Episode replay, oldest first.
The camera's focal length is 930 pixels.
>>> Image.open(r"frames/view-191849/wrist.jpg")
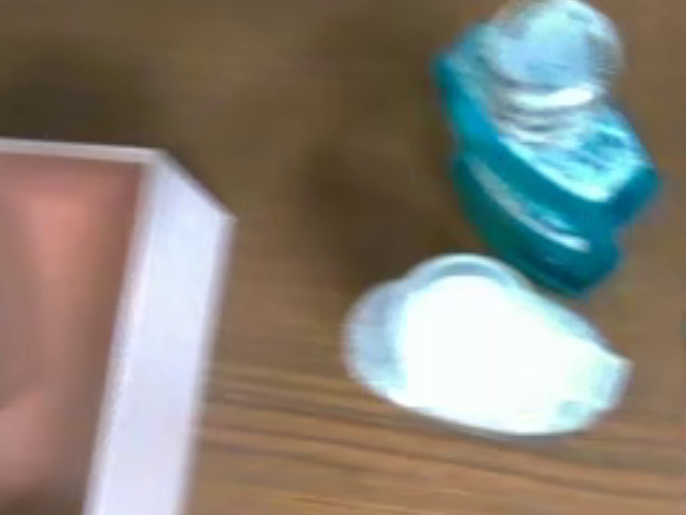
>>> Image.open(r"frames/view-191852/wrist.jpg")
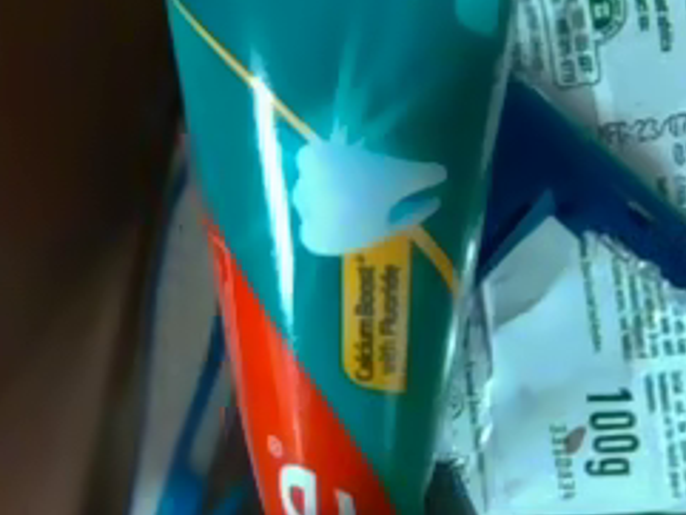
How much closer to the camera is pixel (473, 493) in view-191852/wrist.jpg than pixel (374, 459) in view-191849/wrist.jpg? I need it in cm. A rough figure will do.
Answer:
28
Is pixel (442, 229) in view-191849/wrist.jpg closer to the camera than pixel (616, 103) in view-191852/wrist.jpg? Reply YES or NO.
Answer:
NO
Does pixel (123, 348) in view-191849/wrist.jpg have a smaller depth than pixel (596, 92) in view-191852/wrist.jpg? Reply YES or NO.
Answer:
NO
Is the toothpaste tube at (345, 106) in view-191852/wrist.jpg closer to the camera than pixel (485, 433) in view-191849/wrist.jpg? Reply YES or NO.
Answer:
YES
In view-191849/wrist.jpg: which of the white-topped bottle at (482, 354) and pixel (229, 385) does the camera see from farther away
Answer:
pixel (229, 385)
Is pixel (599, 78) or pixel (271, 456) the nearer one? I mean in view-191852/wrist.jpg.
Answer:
pixel (271, 456)
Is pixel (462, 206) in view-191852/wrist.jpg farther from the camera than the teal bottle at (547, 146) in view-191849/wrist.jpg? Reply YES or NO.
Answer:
NO
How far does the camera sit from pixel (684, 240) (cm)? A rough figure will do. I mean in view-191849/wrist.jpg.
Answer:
39
